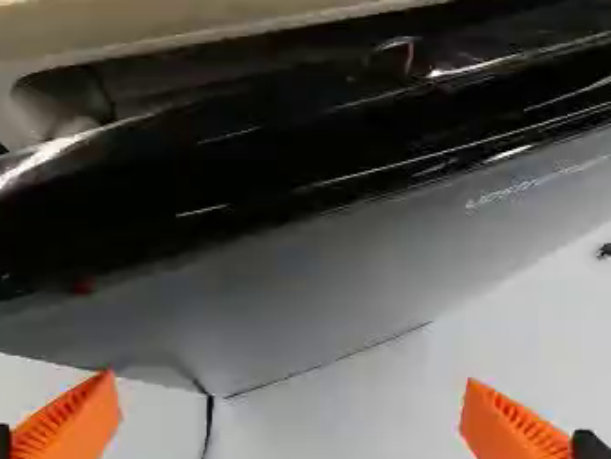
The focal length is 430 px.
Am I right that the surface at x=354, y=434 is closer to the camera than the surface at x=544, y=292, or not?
Yes.
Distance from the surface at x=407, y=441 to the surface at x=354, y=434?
Around 4.2 inches.
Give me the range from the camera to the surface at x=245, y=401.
Around 31.9 inches.
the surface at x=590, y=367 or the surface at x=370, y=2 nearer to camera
The surface at x=370, y=2.
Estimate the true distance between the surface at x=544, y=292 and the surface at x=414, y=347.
Around 13.3 inches.
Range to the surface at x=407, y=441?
Around 32.4 inches.
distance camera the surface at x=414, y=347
Around 35.7 inches.
